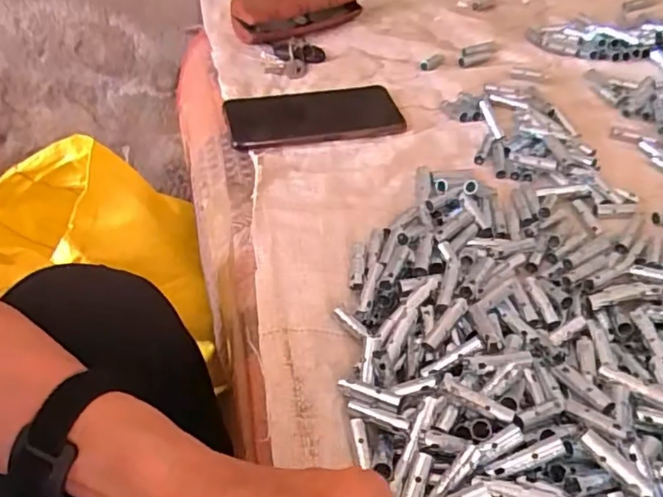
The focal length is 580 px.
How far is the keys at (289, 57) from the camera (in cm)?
64.0
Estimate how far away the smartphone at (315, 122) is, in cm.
56.7
